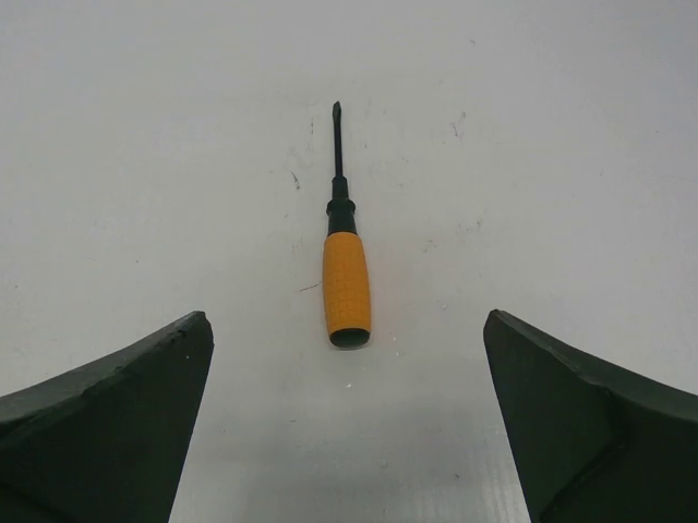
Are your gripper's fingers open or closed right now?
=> My gripper's fingers are open, with a wide gap between them.
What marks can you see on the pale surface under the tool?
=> The pale surface has small dark scuffs and scratches on it.
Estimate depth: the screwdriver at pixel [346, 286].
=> 21.8 cm
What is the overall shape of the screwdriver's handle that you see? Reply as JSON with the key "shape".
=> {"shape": "roughly cylindrical"}
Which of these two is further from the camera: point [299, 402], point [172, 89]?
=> point [172, 89]
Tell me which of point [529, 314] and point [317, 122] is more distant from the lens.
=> point [317, 122]
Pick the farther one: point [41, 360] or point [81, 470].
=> point [41, 360]
